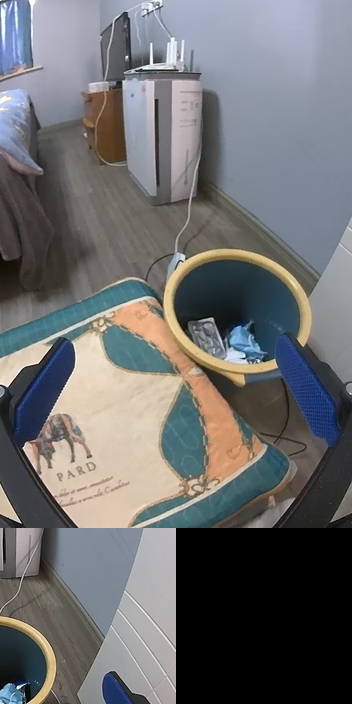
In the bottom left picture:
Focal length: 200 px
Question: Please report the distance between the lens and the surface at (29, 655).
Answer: about 47.3 centimeters

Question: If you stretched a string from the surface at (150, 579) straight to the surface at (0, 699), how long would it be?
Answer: about 44.8 centimeters

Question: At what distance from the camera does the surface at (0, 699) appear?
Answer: about 45.4 centimeters

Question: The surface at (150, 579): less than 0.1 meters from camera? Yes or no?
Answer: no

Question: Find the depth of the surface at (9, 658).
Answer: about 49.7 centimeters

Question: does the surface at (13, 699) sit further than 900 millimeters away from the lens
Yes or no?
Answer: no

